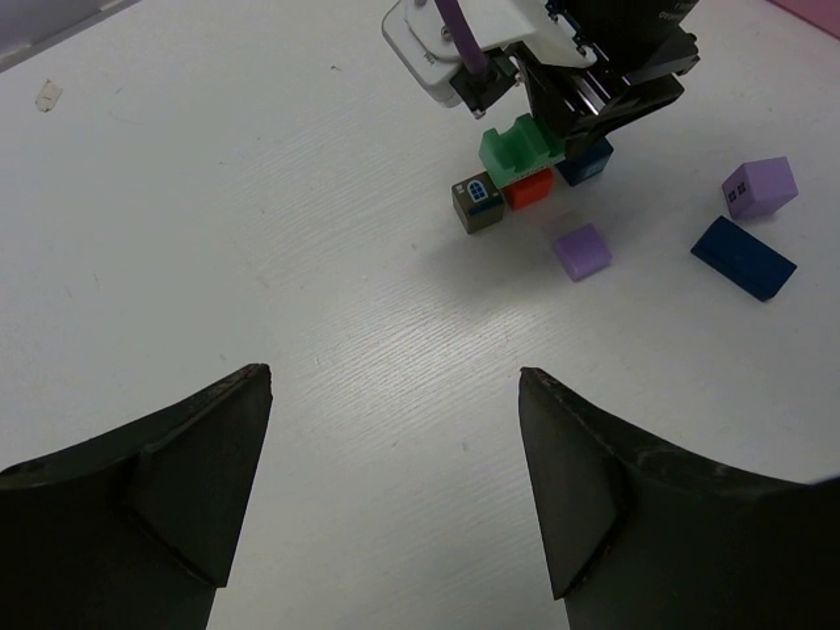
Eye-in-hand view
Q1. how far left-right is the red block at (532, 189) relative to the hand
Tell me briefly.
A1. That's 91 mm right.

Q2. How much reach is still needed along the approach axis to get level with the green stepped block at (515, 154)? Tell me briefly.
A2. Around 216 mm forward.

Q3. Let me know if the purple block at (759, 187) or the dark blue block at (582, 169) is nearer to the fingertips. Tell me briefly.
A3. The dark blue block is nearer.

Q4. Give the horizontal offset in the image from the fingertips to the green stepped block at (515, 154). Tell me briefly.
A4. My estimate is 72 mm right.

